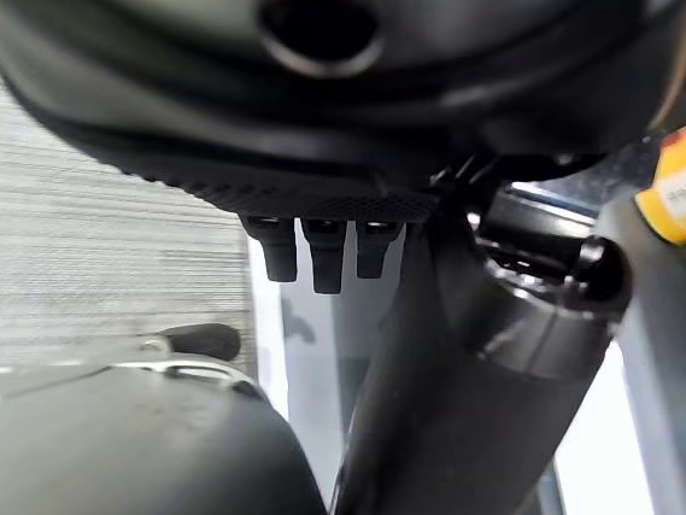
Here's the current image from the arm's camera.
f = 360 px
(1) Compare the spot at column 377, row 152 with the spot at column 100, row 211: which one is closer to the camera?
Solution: That's the spot at column 377, row 152.
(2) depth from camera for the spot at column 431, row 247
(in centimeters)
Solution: Roughly 8.0 centimeters from the viewpoint.
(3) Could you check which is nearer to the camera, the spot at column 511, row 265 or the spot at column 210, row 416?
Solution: The spot at column 511, row 265 is closer.
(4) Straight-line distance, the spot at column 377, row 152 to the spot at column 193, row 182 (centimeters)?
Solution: Close to 3.6 centimeters.
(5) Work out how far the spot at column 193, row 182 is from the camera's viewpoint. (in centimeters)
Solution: Approximately 7.3 centimeters.
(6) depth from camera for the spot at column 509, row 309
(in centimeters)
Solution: 6.8 centimeters from the camera.
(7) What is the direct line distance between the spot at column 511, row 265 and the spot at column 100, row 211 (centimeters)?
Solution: That's roughly 65.7 centimeters.
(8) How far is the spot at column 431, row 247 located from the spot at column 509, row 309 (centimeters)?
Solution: About 2.1 centimeters.
